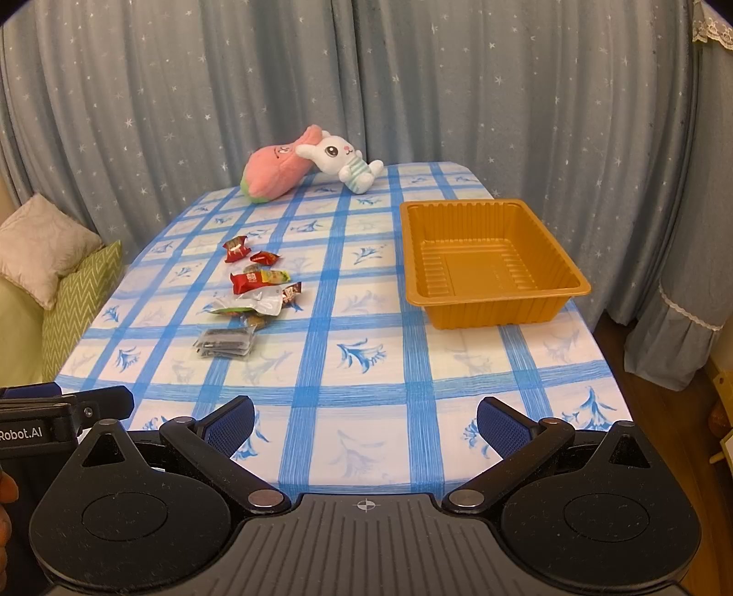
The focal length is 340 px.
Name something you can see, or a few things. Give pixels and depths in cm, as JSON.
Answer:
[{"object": "empty orange tray", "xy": [485, 266], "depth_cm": 49.4}, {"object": "silver-green pouch", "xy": [249, 302], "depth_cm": 44.7}, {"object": "pink plush", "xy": [275, 172], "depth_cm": 72.2}, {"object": "white rabbit plush", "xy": [341, 160], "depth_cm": 69.8}, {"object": "red candy", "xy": [236, 247], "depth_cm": 57.9}, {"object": "red packet", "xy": [249, 280], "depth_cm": 48.5}]

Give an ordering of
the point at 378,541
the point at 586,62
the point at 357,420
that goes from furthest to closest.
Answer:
the point at 586,62, the point at 357,420, the point at 378,541

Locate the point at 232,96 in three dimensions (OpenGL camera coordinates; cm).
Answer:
(-38.9, 65.2, -80.7)

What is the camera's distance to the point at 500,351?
0.364 meters

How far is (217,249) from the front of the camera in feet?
2.081

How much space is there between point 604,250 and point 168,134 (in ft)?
5.167

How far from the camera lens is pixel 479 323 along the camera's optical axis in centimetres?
38.8

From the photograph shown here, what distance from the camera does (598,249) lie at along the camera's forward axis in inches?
41.68

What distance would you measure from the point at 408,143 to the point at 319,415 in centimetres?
82.2

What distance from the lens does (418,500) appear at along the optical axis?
0.187ft

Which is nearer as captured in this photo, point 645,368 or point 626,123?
point 626,123

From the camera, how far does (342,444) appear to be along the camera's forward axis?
0.303 meters

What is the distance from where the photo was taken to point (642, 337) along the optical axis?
1.077m

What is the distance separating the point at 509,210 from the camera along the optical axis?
52.1 cm

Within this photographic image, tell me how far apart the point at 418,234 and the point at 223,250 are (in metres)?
0.373

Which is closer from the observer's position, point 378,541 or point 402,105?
point 378,541

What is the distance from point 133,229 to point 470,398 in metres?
1.374

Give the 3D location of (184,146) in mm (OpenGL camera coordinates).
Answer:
(-579, 551, -896)
